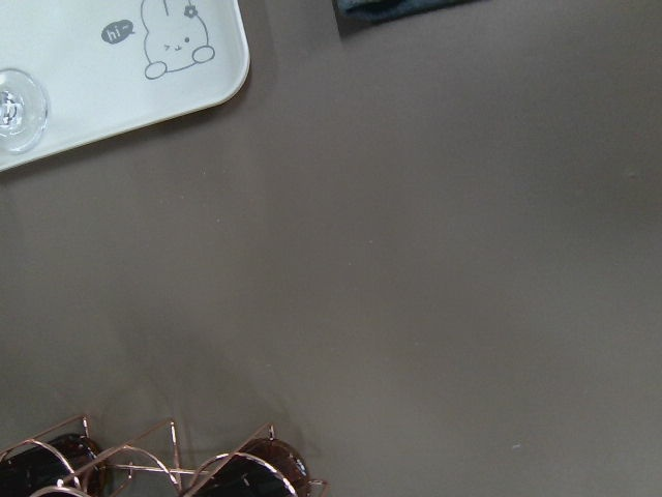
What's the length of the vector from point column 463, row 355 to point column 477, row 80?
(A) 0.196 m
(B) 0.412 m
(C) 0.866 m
(A)
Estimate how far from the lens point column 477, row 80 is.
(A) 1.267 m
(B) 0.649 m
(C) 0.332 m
(C)
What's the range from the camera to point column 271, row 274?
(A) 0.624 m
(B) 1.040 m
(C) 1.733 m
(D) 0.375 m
(D)
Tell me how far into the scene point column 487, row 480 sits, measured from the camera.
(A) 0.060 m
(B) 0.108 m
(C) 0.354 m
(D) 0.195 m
(C)
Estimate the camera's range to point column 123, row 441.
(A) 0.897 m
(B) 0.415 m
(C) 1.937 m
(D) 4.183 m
(B)
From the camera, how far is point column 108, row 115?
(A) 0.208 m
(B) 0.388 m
(B)
